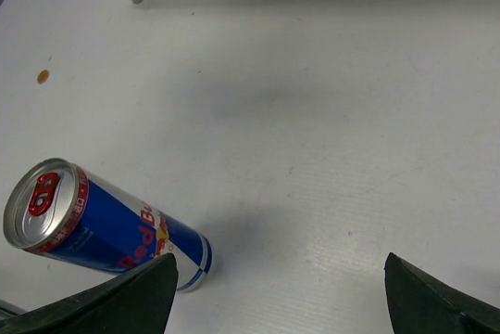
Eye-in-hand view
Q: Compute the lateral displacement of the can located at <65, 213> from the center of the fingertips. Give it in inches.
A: Just about 4.3 in left.
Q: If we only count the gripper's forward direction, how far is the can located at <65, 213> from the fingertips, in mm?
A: Looks like 37 mm.
